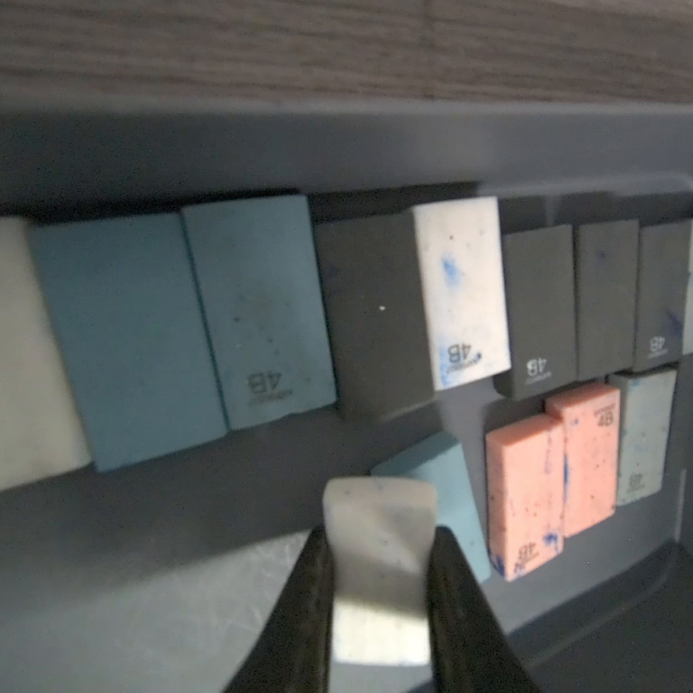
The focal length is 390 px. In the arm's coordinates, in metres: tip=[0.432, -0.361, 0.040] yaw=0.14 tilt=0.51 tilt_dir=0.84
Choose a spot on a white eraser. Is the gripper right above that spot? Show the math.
White eraser: pixel (381, 511)
Spot straight below the gripper: (374, 552)
Gap right in the picture: about -0.004 m
Gap up in the picture: about 0.019 m
Picture right, in the arm's axes = (cos(yaw), sin(yaw)) = (cos(0.14), sin(0.14)) = (0.990, 0.140)
Picture up, in the arm's axes = (-sin(yaw), cos(yaw)) = (-0.140, 0.990)
Move = gap right * picture right + gap up * picture up = -0.004 * (0.990, 0.140) + 0.019 * (-0.140, 0.990) = (-0.007, 0.018) m
Target = tip + move = (0.432, -0.361) + (-0.007, 0.018) = (0.425, -0.343) m
Distance to move = sqrt((-0.007)^2 + 0.018^2) = 0.019 m
Lined up (within 0.02 m)? 0.019 < 0.02, so yes
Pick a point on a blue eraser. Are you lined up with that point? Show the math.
Blue eraser: pixel (250, 239)
Spot straight below the gripper: (374, 552)
Gap right in the picture: about -0.025 m
Gap up in the picture: about 0.070 m
Picture right, in the arm's axes = (cos(yaw), sin(yaw)) = (cos(0.14), sin(0.14)) = (0.990, 0.140)
Picture up, in the arm's axes = (-sin(yaw), cos(yaw)) = (-0.140, 0.990)
Move = gap right * picture right + gap up * picture up = -0.025 * (0.990, 0.140) + 0.070 * (-0.140, 0.990) = (-0.035, 0.066) m
Target = tip + move = (0.432, -0.361) + (-0.035, 0.066) = (0.397, -0.295) m
Distance to move = sqrt((-0.035)^2 + 0.066^2) = 0.075 m
Lined up (within 0.02 m)? 0.075 >= 0.02, so no
